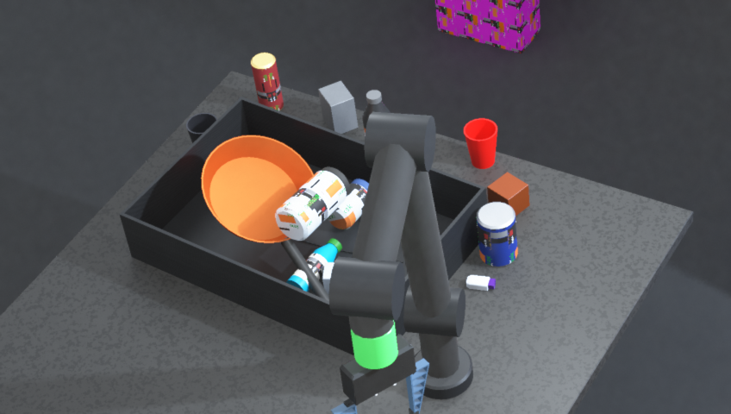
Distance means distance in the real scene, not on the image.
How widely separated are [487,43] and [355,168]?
1.377 m

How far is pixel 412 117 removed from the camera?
2.591 metres

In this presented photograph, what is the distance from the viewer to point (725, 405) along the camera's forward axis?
3761mm

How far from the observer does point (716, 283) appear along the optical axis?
4027mm

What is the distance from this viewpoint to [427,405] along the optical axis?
3072 millimetres

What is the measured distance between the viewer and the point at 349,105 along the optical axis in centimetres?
359.7

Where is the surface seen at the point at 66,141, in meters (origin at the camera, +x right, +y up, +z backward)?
(-0.818, 0.181, -4.666)

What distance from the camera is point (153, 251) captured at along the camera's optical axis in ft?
11.045

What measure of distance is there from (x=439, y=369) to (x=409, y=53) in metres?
1.871

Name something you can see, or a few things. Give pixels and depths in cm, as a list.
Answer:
- bottle (316, 264): 329.9 cm
- pan (256, 191): 339.3 cm

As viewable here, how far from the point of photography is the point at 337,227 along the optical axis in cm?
341.5

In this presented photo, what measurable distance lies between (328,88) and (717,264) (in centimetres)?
109.5

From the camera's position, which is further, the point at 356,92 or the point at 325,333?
the point at 356,92

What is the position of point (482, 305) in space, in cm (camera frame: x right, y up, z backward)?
(22.2, -18.7, -323.4)

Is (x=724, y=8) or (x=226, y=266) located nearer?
(x=226, y=266)

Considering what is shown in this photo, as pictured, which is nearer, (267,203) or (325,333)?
(325,333)

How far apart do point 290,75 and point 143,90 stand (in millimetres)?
418

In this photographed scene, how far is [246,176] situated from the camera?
3403 millimetres
